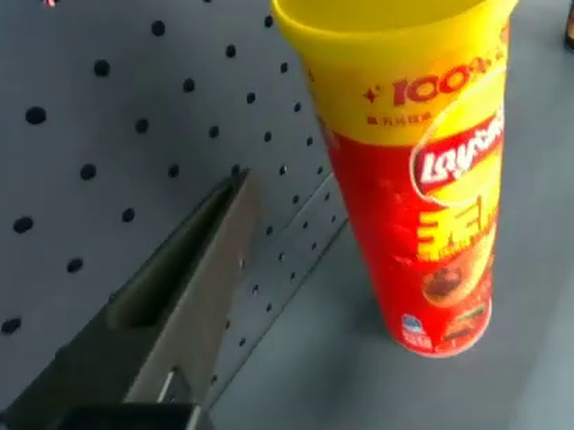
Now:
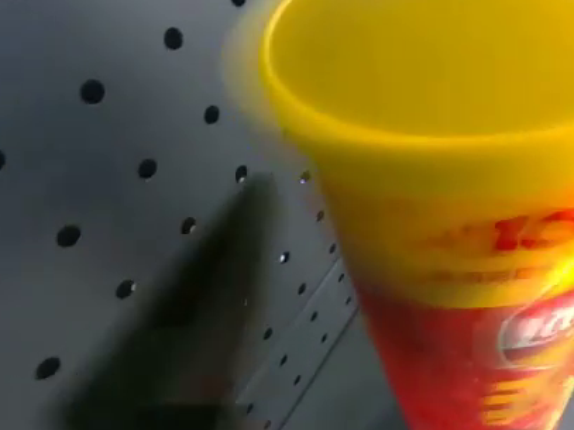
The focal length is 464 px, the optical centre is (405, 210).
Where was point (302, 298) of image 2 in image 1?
[296, 206]
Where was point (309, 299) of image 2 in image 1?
[301, 209]
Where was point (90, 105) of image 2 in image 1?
[156, 37]
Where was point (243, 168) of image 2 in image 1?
[252, 95]
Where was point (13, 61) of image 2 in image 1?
[114, 6]
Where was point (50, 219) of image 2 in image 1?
[130, 114]
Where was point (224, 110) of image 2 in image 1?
[240, 49]
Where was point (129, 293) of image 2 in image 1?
[175, 176]
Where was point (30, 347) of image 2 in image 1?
[117, 200]
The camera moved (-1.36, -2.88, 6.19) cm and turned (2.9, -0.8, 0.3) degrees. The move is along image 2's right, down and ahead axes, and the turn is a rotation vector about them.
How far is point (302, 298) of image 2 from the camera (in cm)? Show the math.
In image 1: (296, 206)
Lens distortion: small
Corrected for the turn = (296, 206) rotated by (-2.9, 0.8, -0.3) degrees = (303, 230)
Disparity in y = 230 - 298 = -68 px
Pixels from centre = 230 - 210 = 20 px
Depth = (focal length * move down - pixels from centre * move ahead) / disparity = (464 * (-2.88) - 20 * 6.19) / (-68) = (-1336.32 - 123.8) / (-68) = -1460.12 / (-68) = 21.5 cm
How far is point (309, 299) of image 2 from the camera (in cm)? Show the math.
In image 1: (301, 209)
Lens distortion: small
Corrected for the turn = (301, 209) rotated by (-2.9, 0.8, -0.3) degrees = (308, 233)
Disparity in y = 233 - 299 = -66 px
Pixels from centre = 233 - 210 = 23 px
Depth = (focal length * move down - pixels from centre * move ahead) / disparity = (464 * (-2.88) - 23 * 6.19) / (-66) = (-1336.32 - 142.37) / (-66) = -1478.69 / (-66) = 22.4 cm
